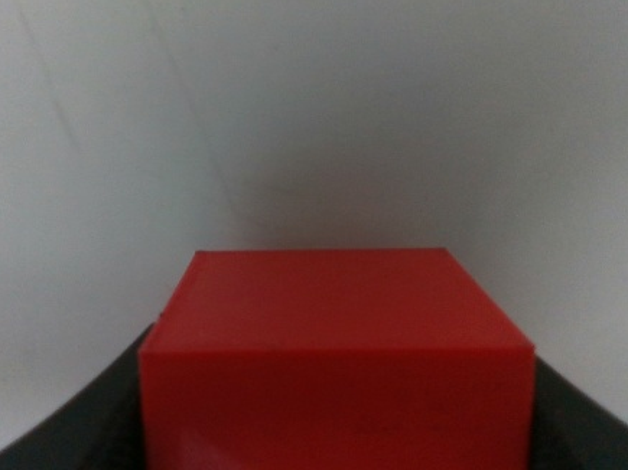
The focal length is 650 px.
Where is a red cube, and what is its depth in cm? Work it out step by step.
Pixel: (339, 355)
Endpoints: (139, 359), (534, 359)
Span in the image = 534 - 139 = 395 px
Real span: about 5.1 cm
Depth = focal length * real span / span in the image = 650 * 5.1 / 395 = 8.4 cm
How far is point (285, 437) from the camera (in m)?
0.084
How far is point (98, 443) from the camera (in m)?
0.080
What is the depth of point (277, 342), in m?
0.085
